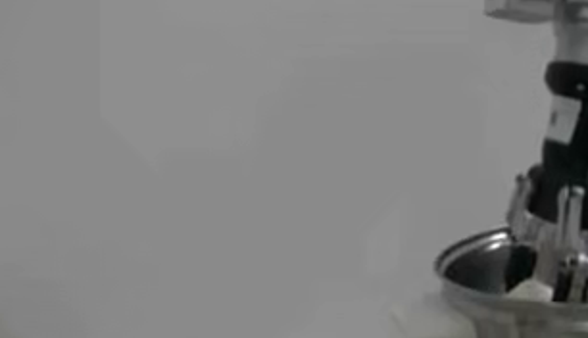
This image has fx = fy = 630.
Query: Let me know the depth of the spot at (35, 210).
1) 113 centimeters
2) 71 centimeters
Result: 2)
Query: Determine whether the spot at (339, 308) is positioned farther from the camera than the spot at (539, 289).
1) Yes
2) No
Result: 1)
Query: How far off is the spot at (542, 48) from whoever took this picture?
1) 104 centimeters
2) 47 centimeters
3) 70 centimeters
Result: 3)
